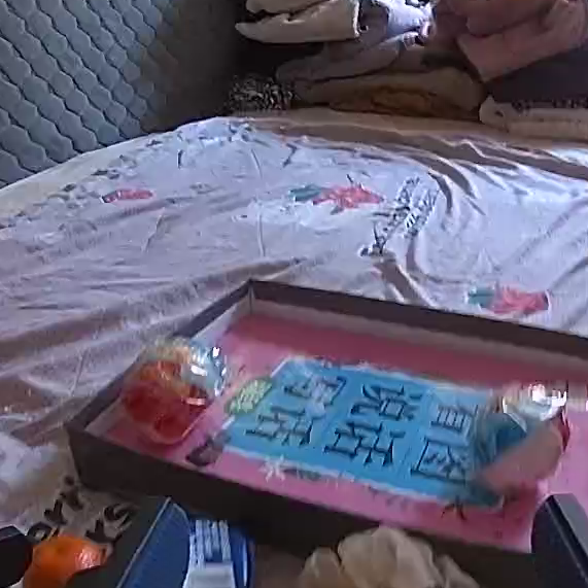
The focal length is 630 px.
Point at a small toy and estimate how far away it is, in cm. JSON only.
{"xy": [178, 377], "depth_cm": 34.0}
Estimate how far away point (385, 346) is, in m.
0.469
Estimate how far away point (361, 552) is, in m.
0.223
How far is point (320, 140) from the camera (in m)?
1.009
